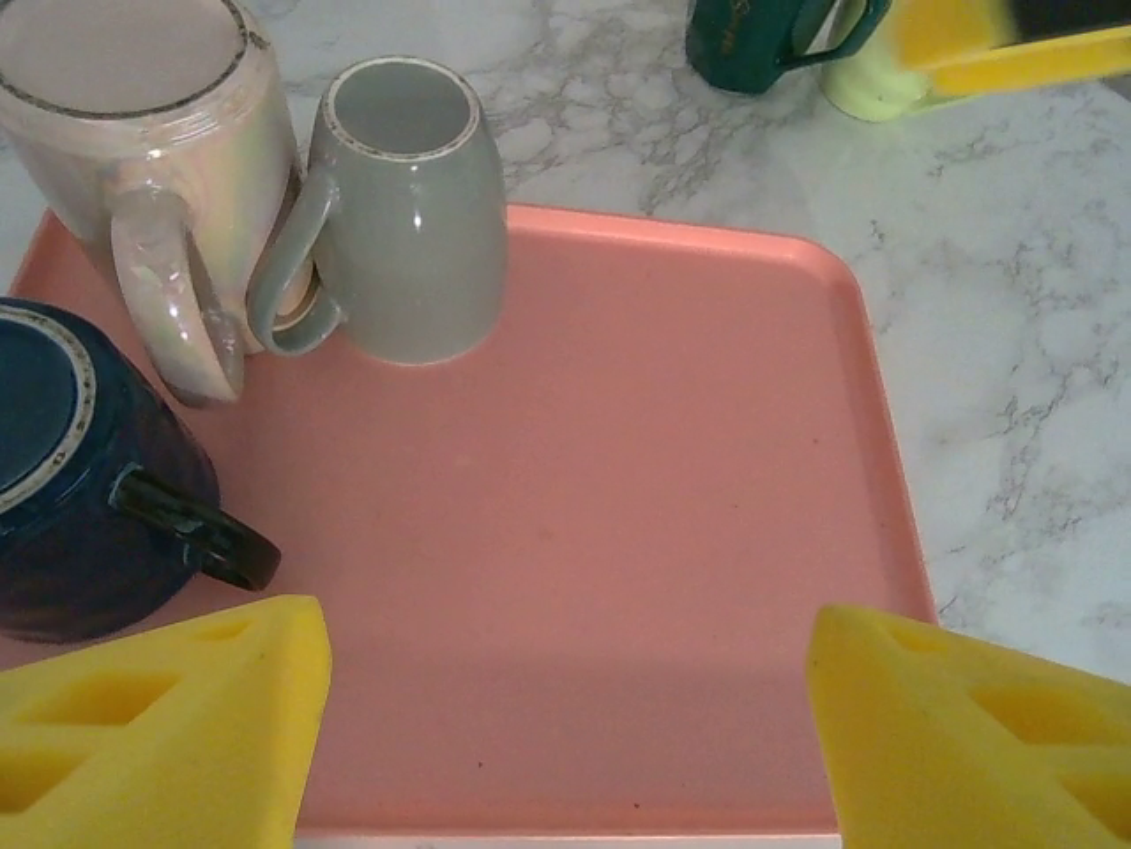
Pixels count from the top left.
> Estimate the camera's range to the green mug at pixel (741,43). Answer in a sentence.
From where the picture was taken, the green mug at pixel (741,43) is about 38.9 cm away.
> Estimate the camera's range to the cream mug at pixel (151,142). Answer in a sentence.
From where the picture was taken, the cream mug at pixel (151,142) is about 19.8 cm away.
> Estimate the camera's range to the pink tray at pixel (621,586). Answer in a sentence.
From where the picture was taken, the pink tray at pixel (621,586) is about 27.2 cm away.
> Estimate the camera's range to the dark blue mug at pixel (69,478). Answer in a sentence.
From where the picture was taken, the dark blue mug at pixel (69,478) is about 18.0 cm away.
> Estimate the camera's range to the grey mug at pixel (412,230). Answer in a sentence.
From where the picture was taken, the grey mug at pixel (412,230) is about 23.9 cm away.
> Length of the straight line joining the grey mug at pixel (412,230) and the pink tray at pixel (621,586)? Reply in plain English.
Straight-line distance, the grey mug at pixel (412,230) to the pink tray at pixel (621,586): 15.4 cm.
